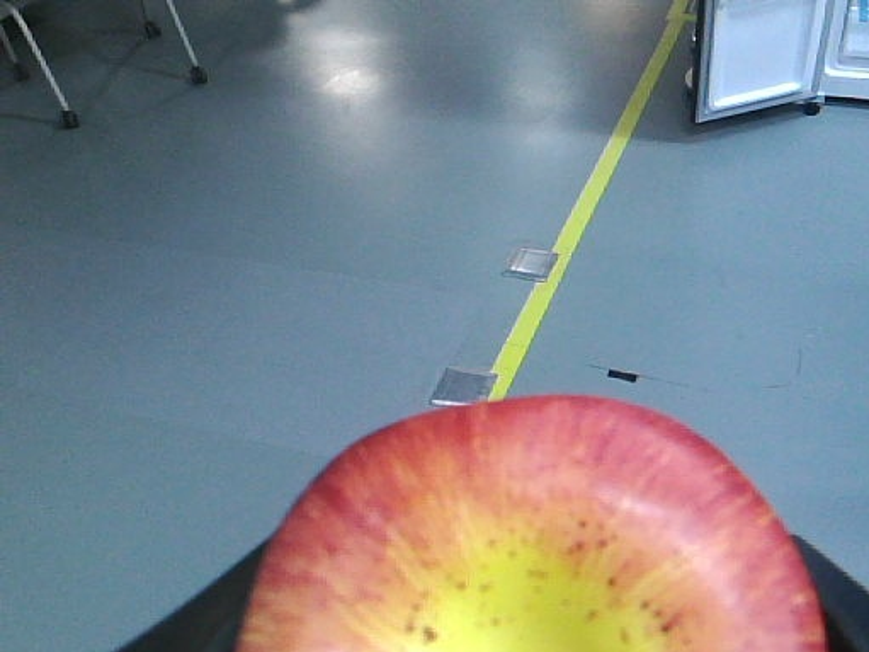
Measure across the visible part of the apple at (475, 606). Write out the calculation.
Actual span ≈ 6.2 cm
Edge pixels: (249, 606), (818, 606)
Span in pixels = 818 − 249 = 569 px
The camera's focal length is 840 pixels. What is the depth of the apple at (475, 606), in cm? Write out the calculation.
Depth = focal length × actual span ÷ span in pixels = 840 × 6.2 ÷ 569 = 9.2 cm
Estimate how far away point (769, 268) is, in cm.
199.5
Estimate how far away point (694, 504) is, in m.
0.096
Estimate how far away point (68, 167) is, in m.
2.556
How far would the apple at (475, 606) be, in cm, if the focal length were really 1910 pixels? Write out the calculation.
Depth = focal length × actual span ÷ span in pixels = 1910 × 6.2 ÷ 569 = 20.8 cm
